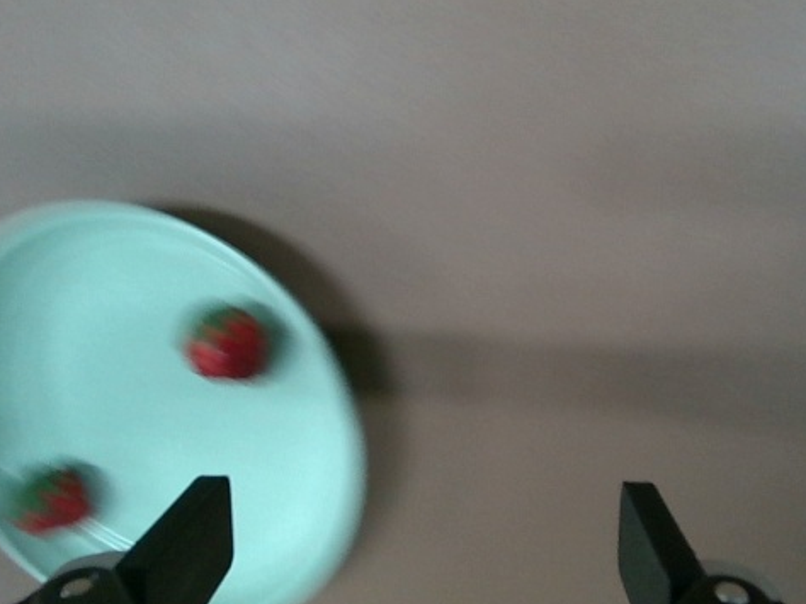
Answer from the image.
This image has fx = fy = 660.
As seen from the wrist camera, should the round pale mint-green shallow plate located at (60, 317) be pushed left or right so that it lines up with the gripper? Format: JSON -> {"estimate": "right"}
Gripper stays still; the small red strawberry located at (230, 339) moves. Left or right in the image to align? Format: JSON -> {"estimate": "right"}
